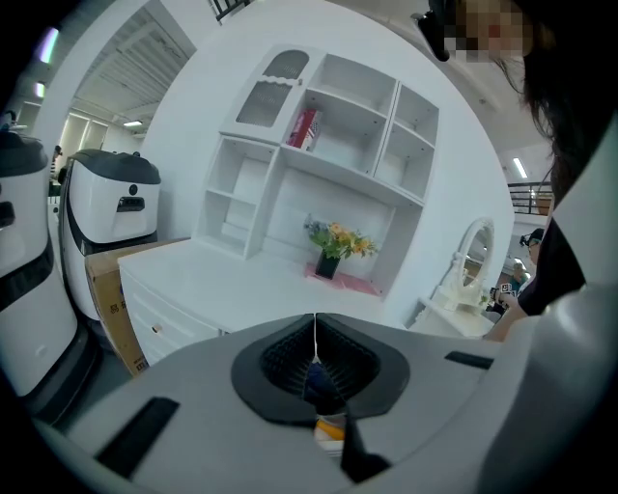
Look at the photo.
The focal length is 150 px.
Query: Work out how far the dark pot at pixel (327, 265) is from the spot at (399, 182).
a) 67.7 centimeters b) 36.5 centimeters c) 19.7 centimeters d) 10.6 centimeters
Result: a) 67.7 centimeters
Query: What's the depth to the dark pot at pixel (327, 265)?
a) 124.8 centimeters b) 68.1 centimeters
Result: b) 68.1 centimeters
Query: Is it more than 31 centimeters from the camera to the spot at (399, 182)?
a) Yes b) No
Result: a) Yes
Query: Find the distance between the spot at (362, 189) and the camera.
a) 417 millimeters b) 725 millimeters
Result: b) 725 millimeters
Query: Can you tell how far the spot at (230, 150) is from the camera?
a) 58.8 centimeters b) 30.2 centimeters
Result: a) 58.8 centimeters
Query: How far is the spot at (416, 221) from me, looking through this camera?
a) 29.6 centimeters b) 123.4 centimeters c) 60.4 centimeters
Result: c) 60.4 centimeters
